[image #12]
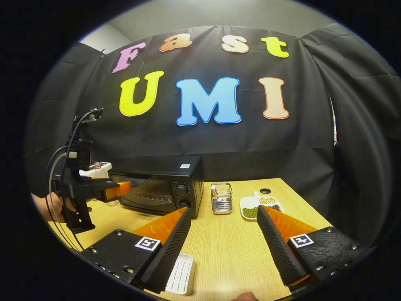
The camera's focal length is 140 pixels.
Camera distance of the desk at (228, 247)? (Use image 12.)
25.5 centimetres.
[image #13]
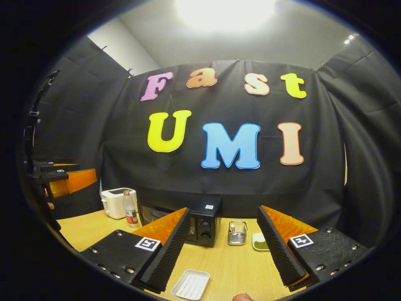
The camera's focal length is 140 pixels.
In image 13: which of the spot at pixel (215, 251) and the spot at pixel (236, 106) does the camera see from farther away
The spot at pixel (236, 106).
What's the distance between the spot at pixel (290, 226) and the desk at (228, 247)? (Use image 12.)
27.5 centimetres.
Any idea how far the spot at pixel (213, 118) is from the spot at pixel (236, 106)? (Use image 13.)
17.7 centimetres.
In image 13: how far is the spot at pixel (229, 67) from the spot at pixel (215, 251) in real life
130.4 centimetres.
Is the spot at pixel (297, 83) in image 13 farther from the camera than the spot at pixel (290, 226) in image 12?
Yep.
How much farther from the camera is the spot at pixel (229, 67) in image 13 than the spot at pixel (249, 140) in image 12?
20.3 centimetres.
